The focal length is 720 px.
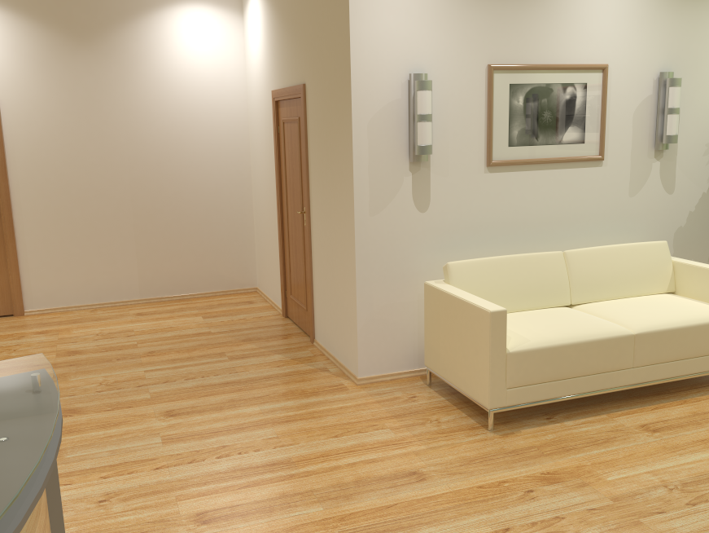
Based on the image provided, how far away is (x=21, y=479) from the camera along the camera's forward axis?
142cm

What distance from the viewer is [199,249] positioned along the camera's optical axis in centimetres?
775

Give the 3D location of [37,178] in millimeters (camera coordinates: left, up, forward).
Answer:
(3126, 869, 7064)

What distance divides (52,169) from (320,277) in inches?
126

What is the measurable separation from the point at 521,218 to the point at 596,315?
35.6 inches

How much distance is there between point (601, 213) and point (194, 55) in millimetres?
4330

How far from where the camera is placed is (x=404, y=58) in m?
4.80

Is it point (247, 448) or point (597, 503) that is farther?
point (247, 448)

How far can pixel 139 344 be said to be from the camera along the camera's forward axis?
6.17 m

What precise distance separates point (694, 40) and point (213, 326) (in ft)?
15.3

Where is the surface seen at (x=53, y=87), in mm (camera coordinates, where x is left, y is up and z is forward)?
(2924, 1734, 6978)

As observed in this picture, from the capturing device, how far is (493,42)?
501 centimetres

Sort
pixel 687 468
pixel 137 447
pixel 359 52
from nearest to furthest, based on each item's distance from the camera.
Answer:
pixel 687 468 < pixel 137 447 < pixel 359 52

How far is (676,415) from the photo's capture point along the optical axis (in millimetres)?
4462

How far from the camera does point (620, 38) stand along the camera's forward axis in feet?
17.6

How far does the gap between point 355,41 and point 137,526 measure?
10.3ft

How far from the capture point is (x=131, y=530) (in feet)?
10.8

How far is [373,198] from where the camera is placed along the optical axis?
4.89m

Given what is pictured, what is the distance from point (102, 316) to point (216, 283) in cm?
129

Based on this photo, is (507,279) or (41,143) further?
(41,143)

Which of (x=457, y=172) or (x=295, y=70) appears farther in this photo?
(x=295, y=70)

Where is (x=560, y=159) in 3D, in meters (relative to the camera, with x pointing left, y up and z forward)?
(-1.51, 0.78, 5.33)

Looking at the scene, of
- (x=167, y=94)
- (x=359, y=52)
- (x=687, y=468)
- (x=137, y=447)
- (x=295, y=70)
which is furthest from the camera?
(x=167, y=94)
